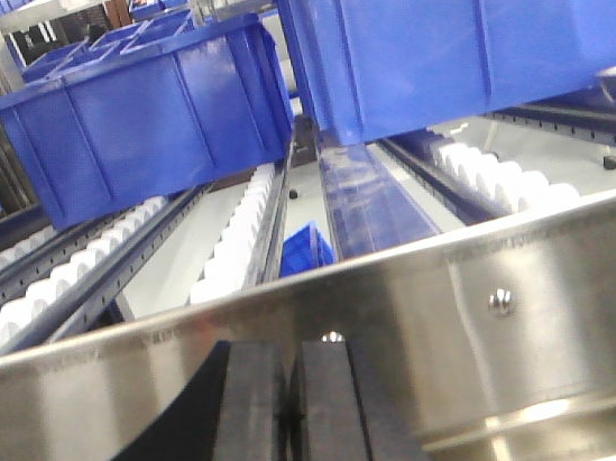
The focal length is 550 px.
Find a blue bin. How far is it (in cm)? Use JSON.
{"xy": [184, 111], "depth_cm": 67.3}
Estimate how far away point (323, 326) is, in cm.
19.0
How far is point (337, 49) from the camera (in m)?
0.468
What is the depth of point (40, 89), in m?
0.681
